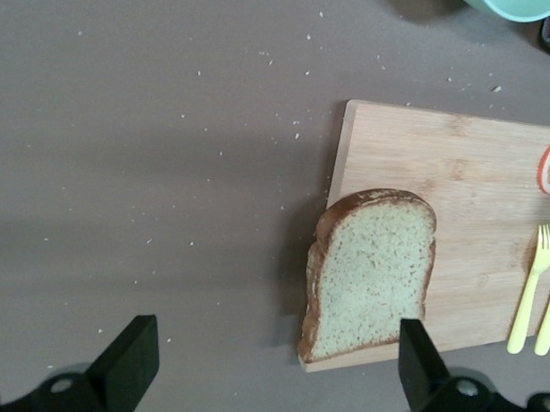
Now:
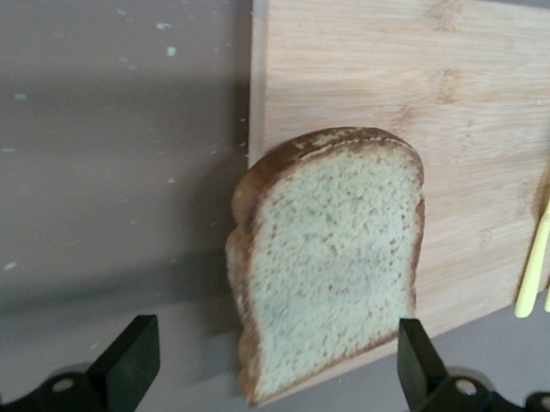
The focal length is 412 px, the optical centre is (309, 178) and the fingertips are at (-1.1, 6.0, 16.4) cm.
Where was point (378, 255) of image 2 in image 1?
[402, 274]
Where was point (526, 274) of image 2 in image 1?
[517, 317]
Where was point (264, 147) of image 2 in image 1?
[340, 195]
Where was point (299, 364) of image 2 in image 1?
[341, 340]
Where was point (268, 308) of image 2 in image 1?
[328, 294]
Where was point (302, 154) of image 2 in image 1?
[362, 201]
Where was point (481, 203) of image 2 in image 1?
[480, 253]
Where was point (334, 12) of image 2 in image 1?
[390, 122]
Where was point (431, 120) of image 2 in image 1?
[446, 190]
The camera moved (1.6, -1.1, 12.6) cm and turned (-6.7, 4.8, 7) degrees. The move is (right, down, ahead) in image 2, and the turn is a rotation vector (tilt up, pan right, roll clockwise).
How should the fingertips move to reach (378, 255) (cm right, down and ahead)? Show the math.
In image 1: (402, 274)
Lens distortion: small
Corrected for the turn = (402, 274) rotated by (6.7, -4.8, -7) degrees = (373, 214)
Shift in y = 214 − 255 = -41 px
Pixels from centre = 214 − 178 = 36 px
Depth = (focal length × move down − pixels from centre × move ahead) / shift = (412 × (-1.1) − 36 × 12.6) / (-41) = (-453.2 − 453.6) / (-41) = -906.8 / (-41) = 22.1 cm
Right of the camera = (x − centre x) × depth / focal length = (378 − 309) × 22.1 / 412 = 3.7 cm
Down from the camera = (y − centre y) × depth / focal length = (255 − 178) × 22.1 / 412 = 4.1 cm
From the fingertips = (right, down, depth) − fingertips = (3.7, 4.1, 22.1) − (-1.1, 6.0, 16.4) = (4.8, -1.9, 5.7) cm
If I closed now, would that point be between the fingertips? no
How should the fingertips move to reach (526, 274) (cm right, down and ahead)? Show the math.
In image 1: (517, 317)
Lens distortion: small
Corrected for the turn = (517, 317) rotated by (6.7, -4.8, -7) degrees = (482, 239)
Shift in x = 482 − 526 = -44 px
Pixels from centre = 482 − 309 = 173 px
Depth = (focal length × move right − pixels from centre × move ahead) / shift = (412 × 1.6 − 173 × 12.6) / (-44) = (659.2 − 2179.8) / (-44) = -1520.6 / (-44) = 34.6 cm
Right of the camera ≈ 18.5 cm
Down from the camera ≈ 8.2 cm
From the fingertips = (right, down, depth) − fingertips = (18.5, 8.2, 34.6) − (-1.1, 6.0, 16.4) = (19.6, 2.2, 18.2) cm
If I closed now, would that point be between the fingertips? no
